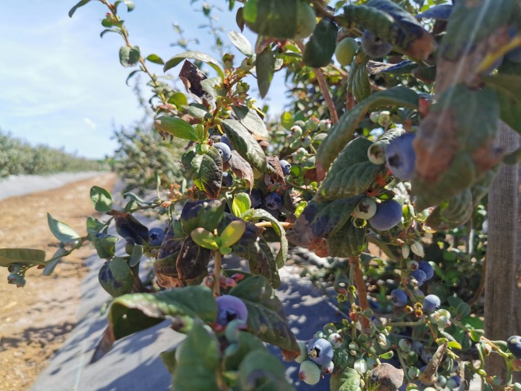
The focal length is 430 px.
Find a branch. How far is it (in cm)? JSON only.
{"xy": [360, 288], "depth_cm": 26.7}
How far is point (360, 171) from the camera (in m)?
0.161
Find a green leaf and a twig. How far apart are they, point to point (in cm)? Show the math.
Green leaf: at (455, 144), depth ≈ 11.0 cm
Twig: at (323, 88), depth ≈ 23.7 cm
Gap across the image ≈ 4.9 cm
Depth gap = 23.7 - 11.0 = 12.7 cm
Straight-line distance = sqrt(gap across the image^2 + depth gap^2) = sqrt(4.9^2 + 12.7^2) = 13.6 cm
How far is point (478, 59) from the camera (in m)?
0.113
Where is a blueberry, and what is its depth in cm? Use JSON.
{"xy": [401, 156], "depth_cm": 13.8}
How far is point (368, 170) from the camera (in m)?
0.161
